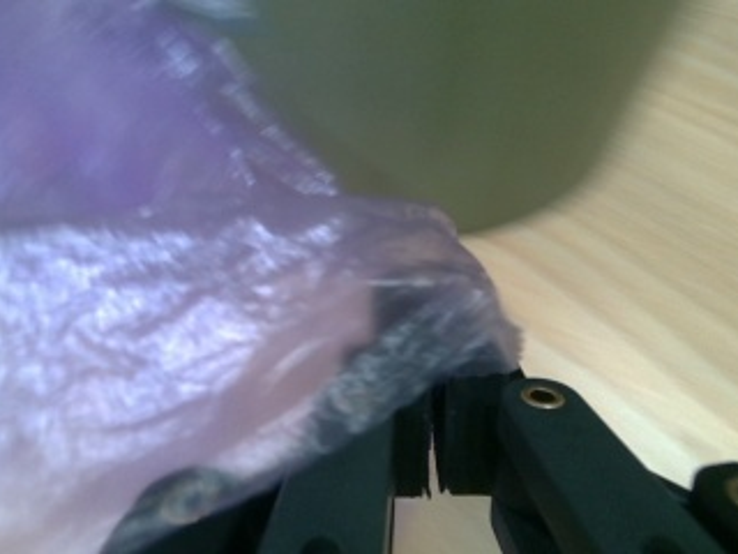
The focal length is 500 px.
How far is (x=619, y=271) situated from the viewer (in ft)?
0.50

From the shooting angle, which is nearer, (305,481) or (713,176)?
(305,481)

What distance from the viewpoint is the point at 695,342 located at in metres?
0.14

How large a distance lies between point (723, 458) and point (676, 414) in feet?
0.04

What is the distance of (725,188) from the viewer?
0.552ft

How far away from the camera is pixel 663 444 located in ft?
0.40

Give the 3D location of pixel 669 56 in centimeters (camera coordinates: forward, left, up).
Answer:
(21.7, -13.2, 9.7)

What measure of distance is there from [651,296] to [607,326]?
0.059 ft

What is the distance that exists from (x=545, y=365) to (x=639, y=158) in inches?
3.74

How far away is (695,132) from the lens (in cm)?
18.6

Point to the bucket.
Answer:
(464, 105)

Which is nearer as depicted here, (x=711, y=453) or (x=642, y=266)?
(x=711, y=453)

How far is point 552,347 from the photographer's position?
13.7cm

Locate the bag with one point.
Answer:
[118, 312]

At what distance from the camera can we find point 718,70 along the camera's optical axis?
0.21 meters

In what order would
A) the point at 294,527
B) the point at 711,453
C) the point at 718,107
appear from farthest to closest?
the point at 718,107 > the point at 711,453 > the point at 294,527

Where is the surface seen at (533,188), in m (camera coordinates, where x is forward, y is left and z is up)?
(0.167, -0.055, 0.030)

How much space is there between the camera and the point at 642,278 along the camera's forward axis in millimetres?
149

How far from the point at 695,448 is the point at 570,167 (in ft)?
0.32
